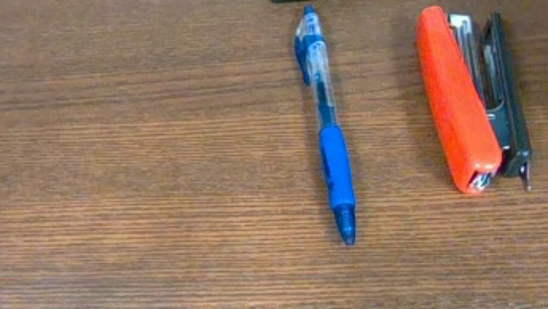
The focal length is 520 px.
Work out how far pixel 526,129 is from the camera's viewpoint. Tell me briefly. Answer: From the lens, pixel 526,129 is about 235 mm away.
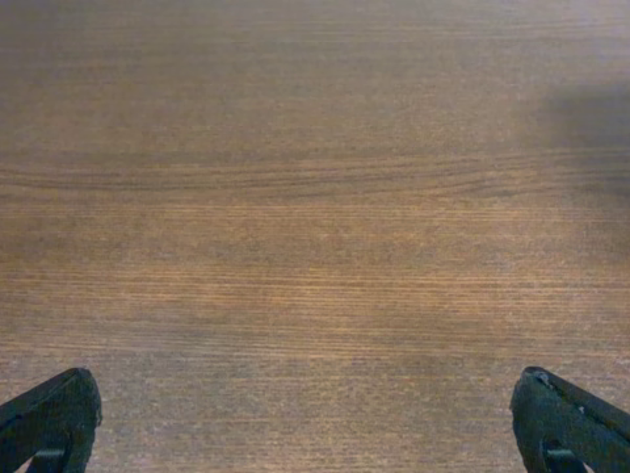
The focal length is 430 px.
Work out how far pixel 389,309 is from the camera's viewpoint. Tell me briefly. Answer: From the lens, pixel 389,309 is about 223 mm away.
